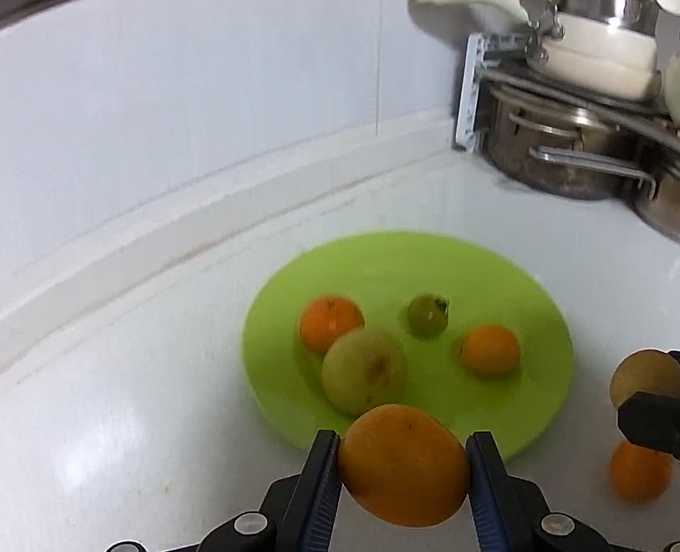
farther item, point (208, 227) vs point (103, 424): Point (208, 227).
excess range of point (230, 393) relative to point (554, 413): 4.9 cm.
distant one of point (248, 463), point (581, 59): Point (581, 59).
